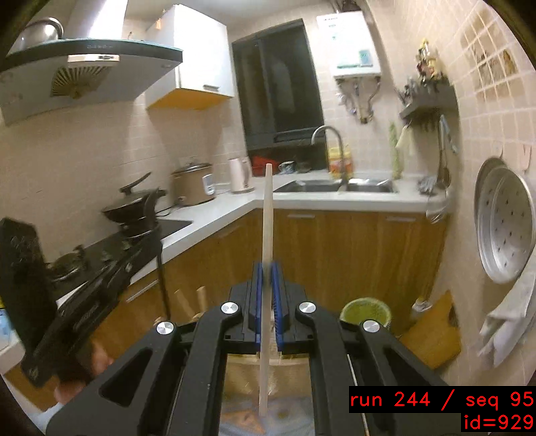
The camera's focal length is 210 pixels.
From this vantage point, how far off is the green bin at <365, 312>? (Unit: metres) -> 1.014 m.
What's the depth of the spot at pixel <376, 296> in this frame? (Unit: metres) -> 0.994 m.
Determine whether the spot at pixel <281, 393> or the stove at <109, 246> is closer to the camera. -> The spot at pixel <281, 393>.
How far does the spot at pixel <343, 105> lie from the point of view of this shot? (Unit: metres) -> 1.220 m.
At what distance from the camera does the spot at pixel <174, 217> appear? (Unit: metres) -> 0.993 m.
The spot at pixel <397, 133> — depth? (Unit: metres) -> 1.103 m.
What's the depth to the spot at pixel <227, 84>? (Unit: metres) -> 1.193 m.
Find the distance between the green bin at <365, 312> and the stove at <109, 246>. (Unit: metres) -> 1.362 m.
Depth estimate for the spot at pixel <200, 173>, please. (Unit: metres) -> 1.171 m.
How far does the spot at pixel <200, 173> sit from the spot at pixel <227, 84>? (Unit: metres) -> 0.671 m.
